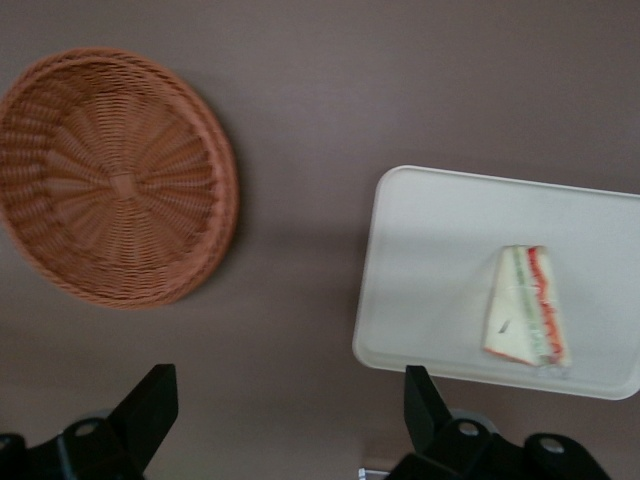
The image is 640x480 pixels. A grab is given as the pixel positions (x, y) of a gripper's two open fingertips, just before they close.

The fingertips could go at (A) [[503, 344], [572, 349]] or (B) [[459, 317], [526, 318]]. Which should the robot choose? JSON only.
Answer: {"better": "A", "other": "finger_hits_object"}

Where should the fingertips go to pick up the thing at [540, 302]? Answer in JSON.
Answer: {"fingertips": [[506, 363], [568, 331]]}

